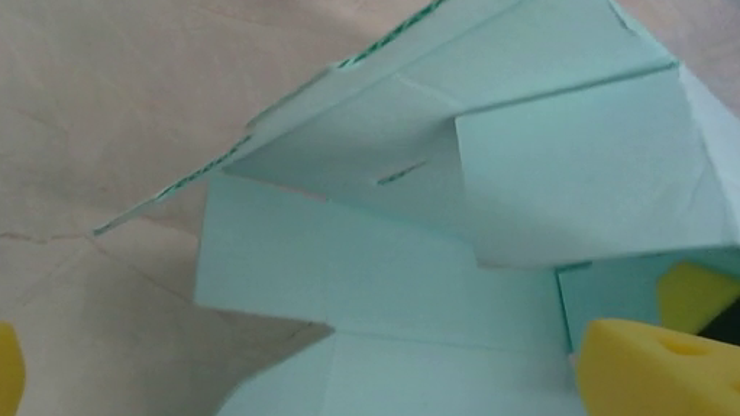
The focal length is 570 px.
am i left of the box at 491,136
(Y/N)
Y
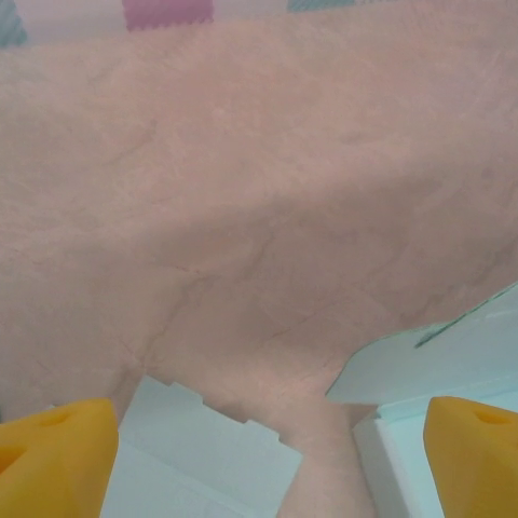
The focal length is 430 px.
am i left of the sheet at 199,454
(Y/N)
N
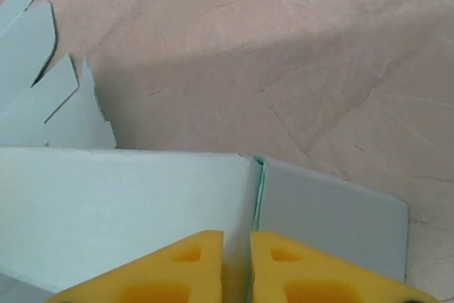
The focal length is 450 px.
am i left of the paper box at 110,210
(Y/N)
N
